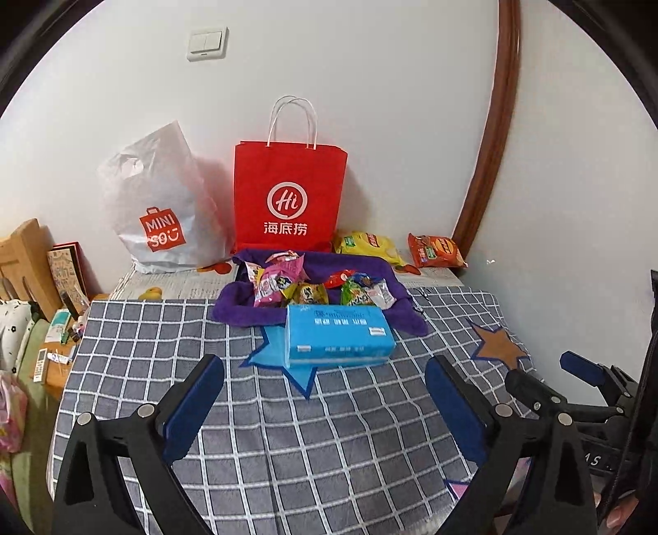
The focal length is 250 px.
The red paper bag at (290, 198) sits 51 centimeters from the camera.
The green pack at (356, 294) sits 45 centimeters from the camera.
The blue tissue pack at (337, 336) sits 35 centimeters from the camera.
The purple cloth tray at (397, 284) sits 51 centimeters from the camera.
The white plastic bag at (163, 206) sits 40 centimeters from the camera.
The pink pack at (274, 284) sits 41 centimeters from the camera.
